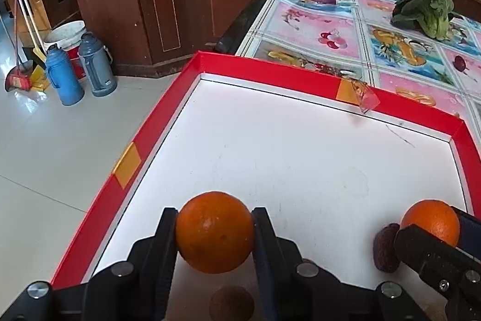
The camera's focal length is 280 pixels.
Q: Would a 61 mm slot accommodate the orange at (214, 227) widthwise?
A. Yes
B. No
A: A
Q: depth of the orange at (214, 227)
A. 141 mm
B. 99 mm
A: B
